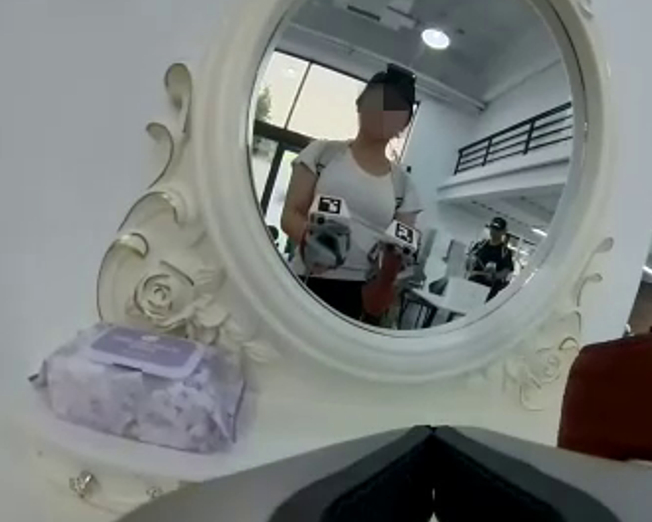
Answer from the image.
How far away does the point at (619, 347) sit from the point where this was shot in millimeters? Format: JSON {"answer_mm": 91}
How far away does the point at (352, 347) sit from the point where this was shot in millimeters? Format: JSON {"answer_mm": 321}
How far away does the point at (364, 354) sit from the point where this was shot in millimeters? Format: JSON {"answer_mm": 322}
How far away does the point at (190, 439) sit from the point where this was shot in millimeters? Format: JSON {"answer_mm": 224}
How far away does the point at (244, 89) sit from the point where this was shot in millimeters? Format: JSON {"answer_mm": 286}
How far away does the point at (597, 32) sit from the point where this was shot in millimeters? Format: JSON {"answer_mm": 259}
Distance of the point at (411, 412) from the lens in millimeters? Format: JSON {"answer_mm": 335}
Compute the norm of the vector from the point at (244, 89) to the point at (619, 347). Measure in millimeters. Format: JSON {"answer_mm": 360}
